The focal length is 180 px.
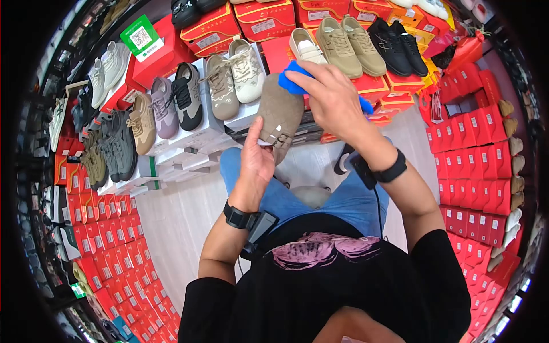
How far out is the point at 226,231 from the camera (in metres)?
0.312

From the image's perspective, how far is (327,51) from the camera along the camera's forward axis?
16.78 inches

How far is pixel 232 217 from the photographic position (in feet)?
1.014

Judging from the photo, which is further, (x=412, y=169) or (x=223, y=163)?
(x=223, y=163)

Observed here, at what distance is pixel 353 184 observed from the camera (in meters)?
0.492

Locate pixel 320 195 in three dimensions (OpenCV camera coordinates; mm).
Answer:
(119, 61, 537)

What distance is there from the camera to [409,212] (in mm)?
257

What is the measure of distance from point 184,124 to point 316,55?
16.33 inches

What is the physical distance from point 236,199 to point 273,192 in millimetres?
178

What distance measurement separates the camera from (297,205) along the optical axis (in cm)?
48.2

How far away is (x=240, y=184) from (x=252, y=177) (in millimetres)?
25

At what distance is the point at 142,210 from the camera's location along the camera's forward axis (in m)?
1.069

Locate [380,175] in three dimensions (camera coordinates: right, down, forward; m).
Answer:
(0.162, 0.000, 0.258)

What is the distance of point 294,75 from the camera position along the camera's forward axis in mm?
226

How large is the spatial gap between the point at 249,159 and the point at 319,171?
0.720m

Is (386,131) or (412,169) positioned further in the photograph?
(386,131)

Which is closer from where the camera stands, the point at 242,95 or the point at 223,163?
the point at 242,95

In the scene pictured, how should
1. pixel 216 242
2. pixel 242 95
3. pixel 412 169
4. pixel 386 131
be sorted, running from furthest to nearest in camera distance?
pixel 386 131 > pixel 242 95 > pixel 216 242 > pixel 412 169

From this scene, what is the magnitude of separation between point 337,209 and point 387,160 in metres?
0.221

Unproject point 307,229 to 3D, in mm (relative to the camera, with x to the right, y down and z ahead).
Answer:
(78, 164, 521)

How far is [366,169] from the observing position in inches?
11.12

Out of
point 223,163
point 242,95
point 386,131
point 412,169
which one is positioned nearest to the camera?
point 412,169

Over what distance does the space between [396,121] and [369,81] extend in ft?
2.350
